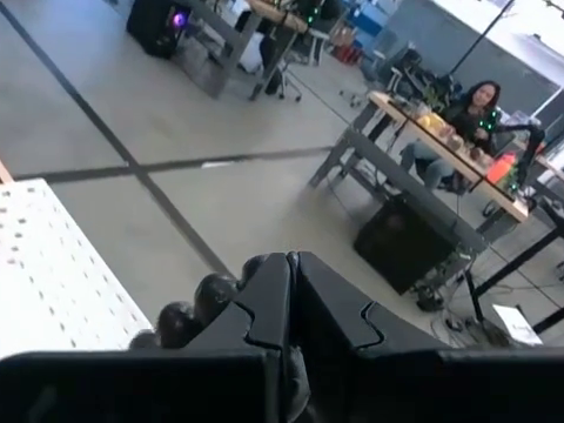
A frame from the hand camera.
- Estimate how far the surface at x=67, y=193 lies from the surface at x=552, y=135 in the physical scene. Reply in plain English.
- Taking depth into account, the surface at x=552, y=135 and the surface at x=67, y=193 are 4.95 meters apart.
- Determine whether the surface at x=460, y=338 is positioned farther from the camera than the surface at x=241, y=41. Reply YES or NO.
- NO
- Camera-to-surface at x=67, y=193 range? Reply in plain English.
- Looking through the camera, the surface at x=67, y=193 is about 1.64 meters away.
- Estimate depth: the surface at x=134, y=31. Reply in plain English.
- Measured from the camera, the surface at x=134, y=31 is 3.22 meters away.
- I want to know how far the surface at x=388, y=338 is from the camera. Reply in plain English.
- From the lens, the surface at x=388, y=338 is about 0.06 meters away.
- Between the surface at x=248, y=44 and the surface at x=552, y=135, which is further from where the shot was taken? Reply in plain English.
- For the surface at x=552, y=135 versus the surface at x=248, y=44, the deeper object is the surface at x=552, y=135.
- Distance from the surface at x=248, y=44 to the surface at x=134, y=31? Reply in plain English.
- The segment joining the surface at x=134, y=31 and the surface at x=248, y=44 has a length of 1.02 meters.
